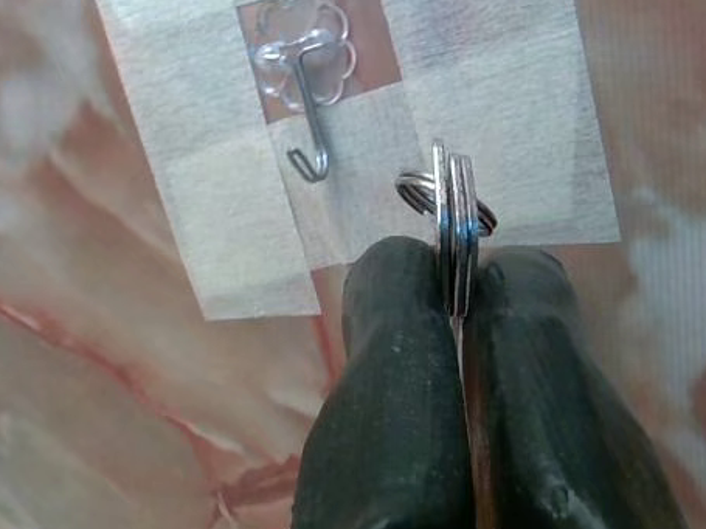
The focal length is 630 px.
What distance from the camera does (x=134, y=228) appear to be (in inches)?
5.93

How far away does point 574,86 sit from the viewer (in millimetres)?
101

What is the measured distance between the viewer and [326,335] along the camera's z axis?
140 millimetres

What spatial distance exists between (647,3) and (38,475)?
20.8 centimetres

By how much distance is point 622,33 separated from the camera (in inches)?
3.74

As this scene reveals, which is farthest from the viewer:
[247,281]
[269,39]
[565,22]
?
[247,281]

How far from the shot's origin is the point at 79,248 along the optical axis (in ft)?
0.524

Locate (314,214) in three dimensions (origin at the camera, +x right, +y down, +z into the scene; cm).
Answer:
(-0.8, -1.0, 12.9)

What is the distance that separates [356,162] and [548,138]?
0.036 m

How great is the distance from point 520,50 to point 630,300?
4.7cm

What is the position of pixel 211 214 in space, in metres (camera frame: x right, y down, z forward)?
(-0.031, -0.011, 0.140)

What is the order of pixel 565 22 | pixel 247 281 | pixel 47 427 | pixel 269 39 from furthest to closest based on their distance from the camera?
pixel 47 427 → pixel 247 281 → pixel 269 39 → pixel 565 22

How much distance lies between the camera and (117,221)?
0.151 metres

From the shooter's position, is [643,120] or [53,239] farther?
[53,239]

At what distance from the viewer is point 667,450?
11.5cm

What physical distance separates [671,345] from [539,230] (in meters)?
0.031

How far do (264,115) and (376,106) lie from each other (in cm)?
2.4

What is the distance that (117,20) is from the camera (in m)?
0.130

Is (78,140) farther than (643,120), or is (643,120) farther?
(78,140)

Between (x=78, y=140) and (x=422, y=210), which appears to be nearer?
(x=422, y=210)

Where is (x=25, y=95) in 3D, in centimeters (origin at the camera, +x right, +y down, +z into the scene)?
(-7.4, -3.8, 14.8)

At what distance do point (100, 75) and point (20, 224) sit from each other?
0.165 ft

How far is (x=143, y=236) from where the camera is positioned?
150mm
